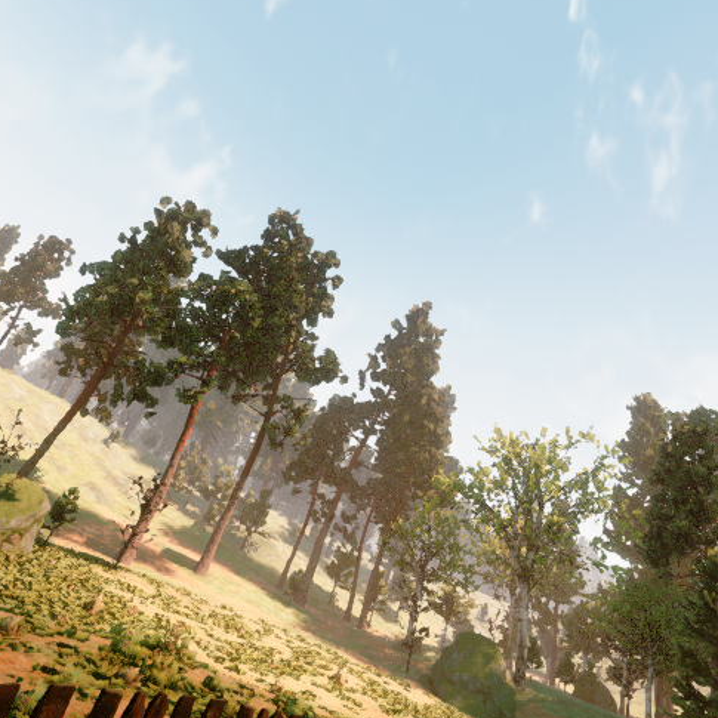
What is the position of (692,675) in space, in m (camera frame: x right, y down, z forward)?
(21.42, 20.29, 32.85)

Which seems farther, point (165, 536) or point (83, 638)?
point (165, 536)

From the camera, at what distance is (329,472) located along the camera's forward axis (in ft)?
201

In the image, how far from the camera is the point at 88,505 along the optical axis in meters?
51.3

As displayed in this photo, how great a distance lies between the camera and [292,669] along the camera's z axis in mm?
23651

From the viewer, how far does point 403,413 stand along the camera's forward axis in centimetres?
6056

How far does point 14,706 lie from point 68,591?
18449mm

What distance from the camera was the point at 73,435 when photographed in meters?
72.6

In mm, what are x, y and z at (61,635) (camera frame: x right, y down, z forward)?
(-6210, 5697, 9940)

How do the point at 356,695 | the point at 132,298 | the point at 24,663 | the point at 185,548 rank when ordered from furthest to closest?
the point at 185,548 > the point at 132,298 > the point at 356,695 > the point at 24,663

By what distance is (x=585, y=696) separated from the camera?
50.7 metres

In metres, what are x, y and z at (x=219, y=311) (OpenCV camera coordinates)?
(-12.40, -4.37, 41.17)

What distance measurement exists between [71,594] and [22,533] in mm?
6724

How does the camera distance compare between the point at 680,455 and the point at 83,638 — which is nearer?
the point at 83,638

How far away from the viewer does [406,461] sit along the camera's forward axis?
5985 cm

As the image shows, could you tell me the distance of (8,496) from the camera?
25.7m

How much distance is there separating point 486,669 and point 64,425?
3789 cm

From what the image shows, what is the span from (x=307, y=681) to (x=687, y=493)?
33.3 meters

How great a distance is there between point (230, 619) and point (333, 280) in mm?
35386

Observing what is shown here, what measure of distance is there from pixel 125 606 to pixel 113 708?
833 inches

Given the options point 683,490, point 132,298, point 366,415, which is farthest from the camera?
point 366,415

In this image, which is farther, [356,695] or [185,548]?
[185,548]

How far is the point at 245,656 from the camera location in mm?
22648
